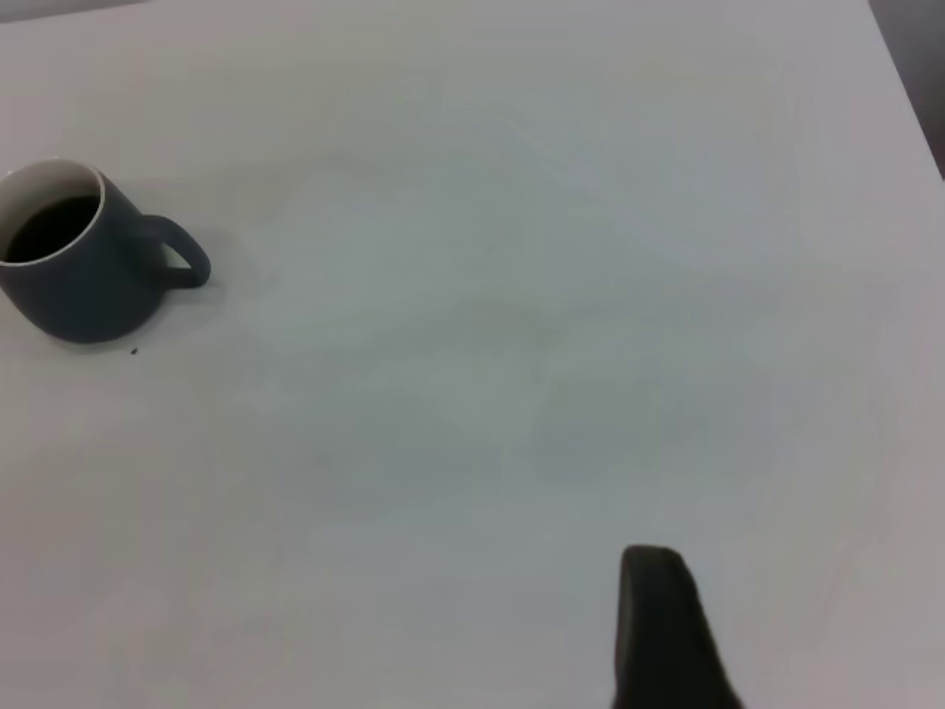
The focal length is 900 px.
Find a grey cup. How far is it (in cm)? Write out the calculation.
Position in the image: (76, 266)
Opposite edges: (39, 326), (126, 198)
Size in pixels = sqrt((126 - 39)^2 + (326 - 198)^2) = 155 px
Physical size: about 9.4 cm
Distance from the camera = focal length * physical size / size in pixels = 900 * 9.4 / 155 = 54.6 cm
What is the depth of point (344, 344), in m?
0.557
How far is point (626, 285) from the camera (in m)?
0.560
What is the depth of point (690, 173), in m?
0.599
